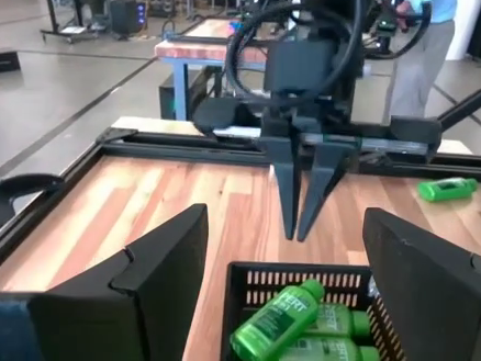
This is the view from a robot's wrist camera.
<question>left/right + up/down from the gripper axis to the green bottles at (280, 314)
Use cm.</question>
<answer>It's 1.2 cm right and 16.8 cm down in the gripper's frame.</answer>
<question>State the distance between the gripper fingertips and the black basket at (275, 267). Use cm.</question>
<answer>Roughly 26.1 cm.</answer>
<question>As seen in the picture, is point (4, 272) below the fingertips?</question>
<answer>Yes.</answer>
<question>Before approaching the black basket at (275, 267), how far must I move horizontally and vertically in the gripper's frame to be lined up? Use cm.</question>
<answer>To center the black basket at (275, 267) on the tool axis, the gripper moves 0.9 cm right and 16.1 cm down.</answer>
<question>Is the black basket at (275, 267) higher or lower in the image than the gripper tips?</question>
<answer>The black basket at (275, 267) is lower in the image.</answer>
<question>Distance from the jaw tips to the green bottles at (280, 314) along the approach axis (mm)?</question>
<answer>147 mm ahead.</answer>
